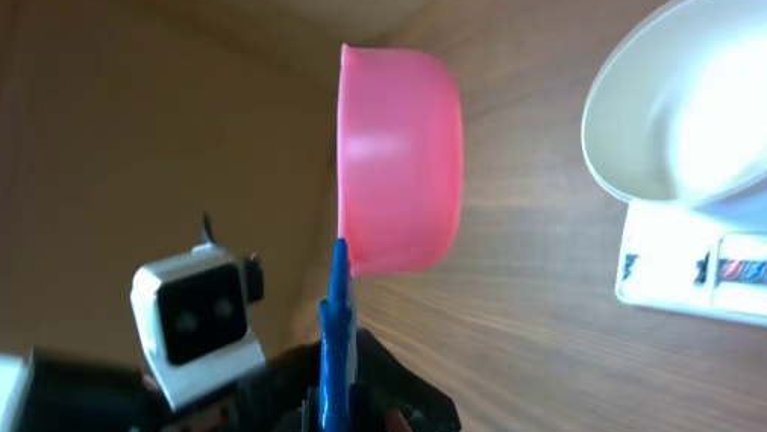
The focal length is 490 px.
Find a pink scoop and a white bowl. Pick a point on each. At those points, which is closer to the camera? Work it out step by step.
Pink scoop: pixel (399, 108), depth ≈ 12.7 cm
White bowl: pixel (708, 111), depth ≈ 40.0 cm
Compare the depths: 12.7 < 40.0
Answer: pink scoop
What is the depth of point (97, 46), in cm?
87.4
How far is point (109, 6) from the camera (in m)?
0.88
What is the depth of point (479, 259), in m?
0.63
